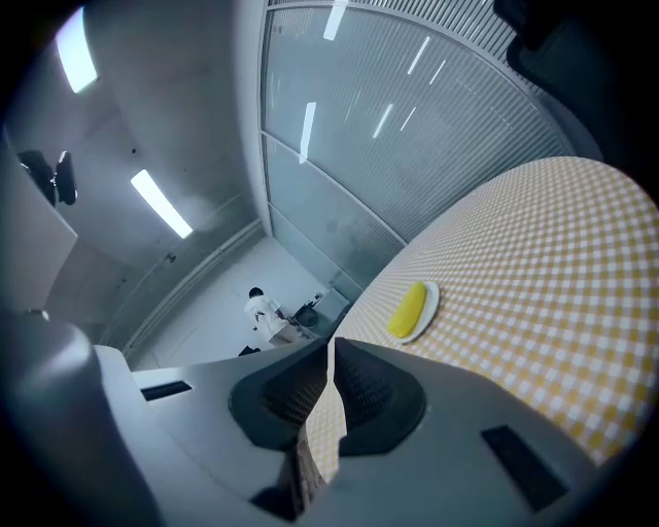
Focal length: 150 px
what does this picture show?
a wide-angle view past a gripper shows a yellow object on a white plate on a checkered cloth, with a person in the background.

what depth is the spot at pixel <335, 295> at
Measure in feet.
8.7 feet

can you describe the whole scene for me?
a gripper reaches over a surface covered with a checkered cloth, where a long yellow item rests on a small white plate. behind it is a pale room with bright ceiling lights and a large glass partition. a person with dark hair and light-coloured clothing is further back.

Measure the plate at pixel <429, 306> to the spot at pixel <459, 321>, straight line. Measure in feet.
0.3 feet

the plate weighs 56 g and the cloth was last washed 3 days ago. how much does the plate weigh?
the plate weighs 56 g.

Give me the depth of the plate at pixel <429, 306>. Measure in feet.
1.0 feet

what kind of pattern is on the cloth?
it has a yellow and white checkered pattern.

